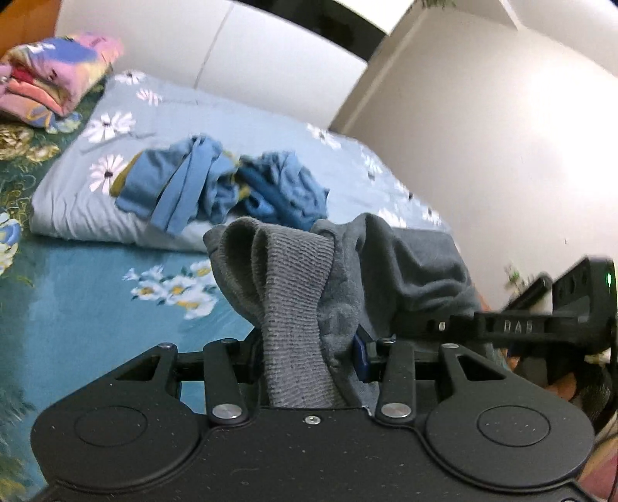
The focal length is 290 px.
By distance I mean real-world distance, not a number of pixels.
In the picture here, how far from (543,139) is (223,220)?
2376mm

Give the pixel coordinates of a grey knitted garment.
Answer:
(293, 293)

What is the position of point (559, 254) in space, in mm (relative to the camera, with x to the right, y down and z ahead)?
(1769, -15, 1518)

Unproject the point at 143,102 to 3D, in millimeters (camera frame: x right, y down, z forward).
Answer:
(-686, -615, 881)

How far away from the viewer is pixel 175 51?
122.3 centimetres

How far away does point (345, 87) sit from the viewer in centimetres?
182.8

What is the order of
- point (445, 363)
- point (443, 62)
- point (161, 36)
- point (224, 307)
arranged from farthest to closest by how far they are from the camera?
point (443, 62)
point (161, 36)
point (224, 307)
point (445, 363)

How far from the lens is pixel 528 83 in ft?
5.270

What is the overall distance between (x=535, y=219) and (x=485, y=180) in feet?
1.862

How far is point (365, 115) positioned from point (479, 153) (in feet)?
5.653

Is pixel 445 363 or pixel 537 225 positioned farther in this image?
pixel 537 225

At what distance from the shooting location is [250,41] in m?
1.355

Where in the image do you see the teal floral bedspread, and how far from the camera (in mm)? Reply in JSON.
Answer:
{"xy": [77, 309], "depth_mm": 368}

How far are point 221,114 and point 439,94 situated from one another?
234.9 cm

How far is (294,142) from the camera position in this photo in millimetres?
1241

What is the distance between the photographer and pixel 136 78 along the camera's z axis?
3.233 feet

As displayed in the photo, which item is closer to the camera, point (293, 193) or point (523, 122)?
point (293, 193)

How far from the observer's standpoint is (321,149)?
1.349 meters

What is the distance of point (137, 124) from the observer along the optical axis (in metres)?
0.741
